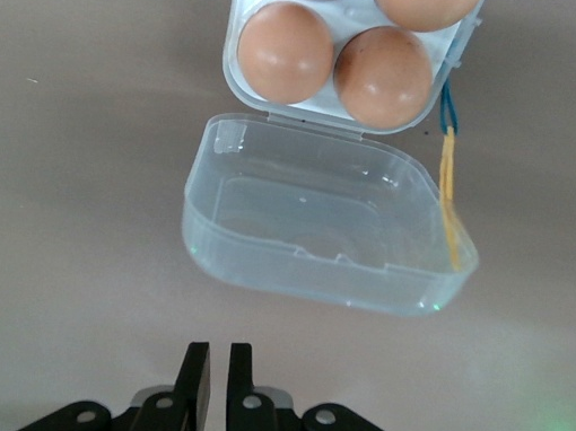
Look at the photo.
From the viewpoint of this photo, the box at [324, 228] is 16.8cm away.
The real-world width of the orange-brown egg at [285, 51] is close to 4.3cm.
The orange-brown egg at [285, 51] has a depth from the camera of 18.4cm.
